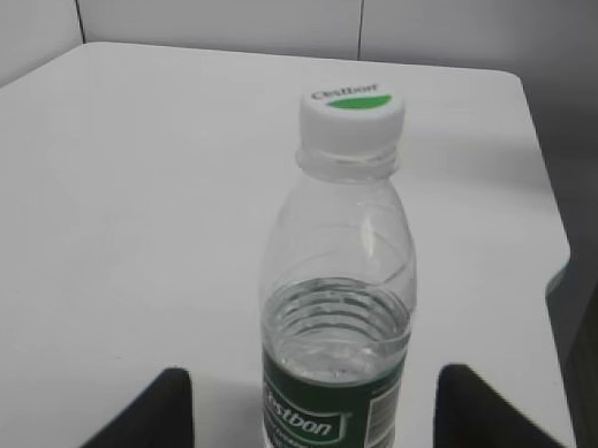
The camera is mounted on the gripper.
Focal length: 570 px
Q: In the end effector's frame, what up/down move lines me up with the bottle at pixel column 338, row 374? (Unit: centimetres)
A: 4.0 cm down
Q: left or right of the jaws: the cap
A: Right
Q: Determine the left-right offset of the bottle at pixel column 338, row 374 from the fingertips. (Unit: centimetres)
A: 0.9 cm right
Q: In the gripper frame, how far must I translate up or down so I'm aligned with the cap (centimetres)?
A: 5.2 cm up
